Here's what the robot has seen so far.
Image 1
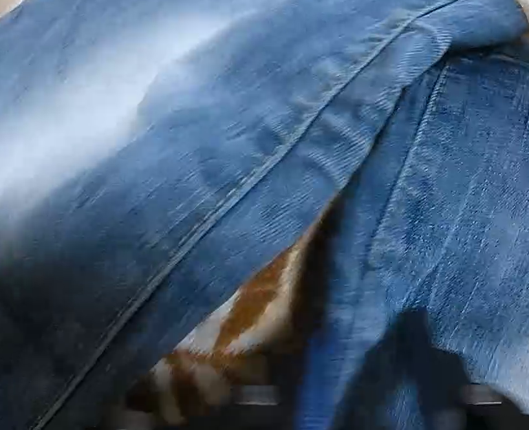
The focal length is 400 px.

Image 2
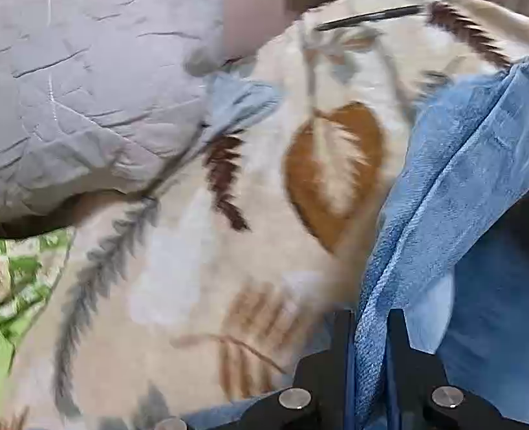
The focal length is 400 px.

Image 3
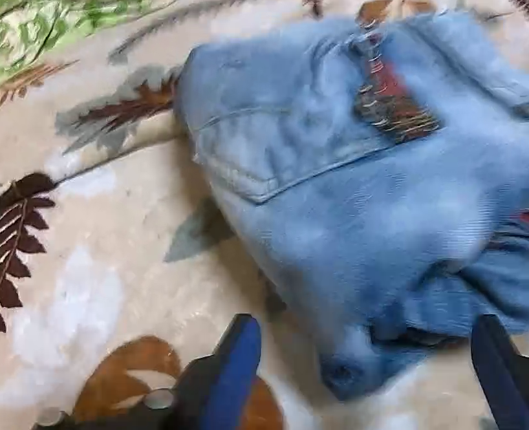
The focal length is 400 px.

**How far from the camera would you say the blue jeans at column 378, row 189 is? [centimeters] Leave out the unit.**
14.2

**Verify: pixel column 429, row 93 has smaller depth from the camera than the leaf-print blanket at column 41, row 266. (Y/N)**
Y

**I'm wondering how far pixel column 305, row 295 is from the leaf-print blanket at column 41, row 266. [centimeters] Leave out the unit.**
17.4

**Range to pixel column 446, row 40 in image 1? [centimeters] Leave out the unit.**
12.2

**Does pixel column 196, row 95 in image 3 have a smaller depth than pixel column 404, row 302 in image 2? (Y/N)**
N

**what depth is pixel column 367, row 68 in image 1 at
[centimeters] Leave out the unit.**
11.7

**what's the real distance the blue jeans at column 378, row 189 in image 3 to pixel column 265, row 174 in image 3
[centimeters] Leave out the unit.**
4.9

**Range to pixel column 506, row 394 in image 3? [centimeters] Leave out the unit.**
7.2

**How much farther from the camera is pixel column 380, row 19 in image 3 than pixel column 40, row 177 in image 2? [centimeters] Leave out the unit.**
7.3

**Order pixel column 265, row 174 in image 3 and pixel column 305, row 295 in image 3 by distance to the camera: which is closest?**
pixel column 305, row 295 in image 3

